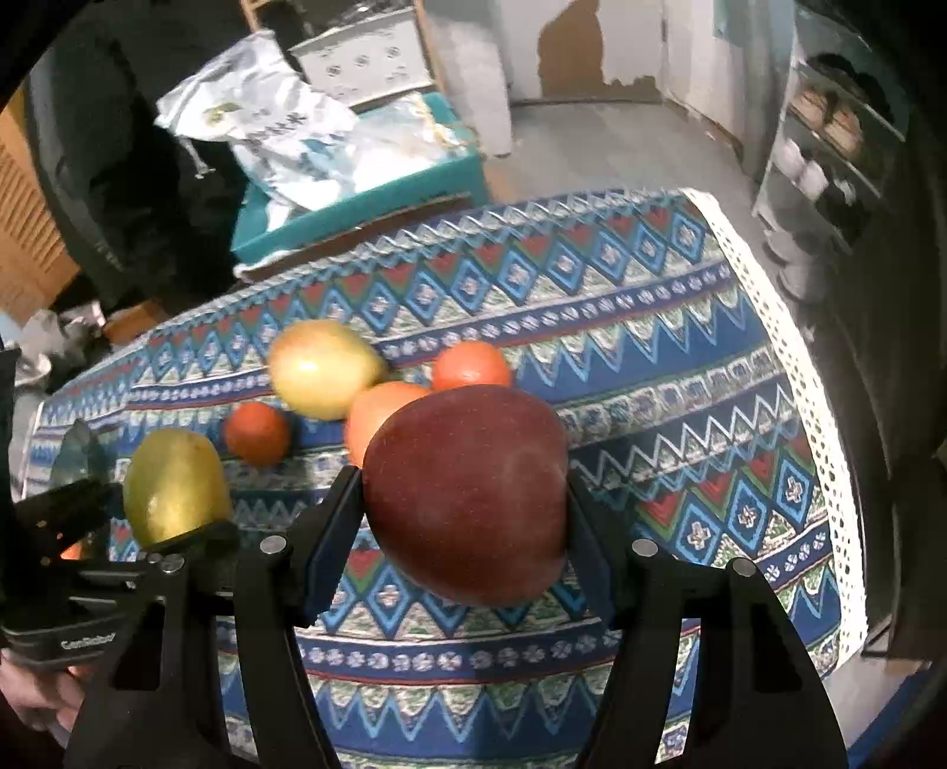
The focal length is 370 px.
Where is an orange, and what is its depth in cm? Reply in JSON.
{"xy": [465, 364], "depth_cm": 19.9}
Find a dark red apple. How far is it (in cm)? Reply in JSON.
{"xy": [465, 468], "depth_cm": 9.3}
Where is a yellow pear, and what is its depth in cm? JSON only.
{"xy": [176, 490], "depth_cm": 12.3}
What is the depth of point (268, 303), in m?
0.28
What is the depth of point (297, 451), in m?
0.24
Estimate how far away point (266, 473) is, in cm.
23.6
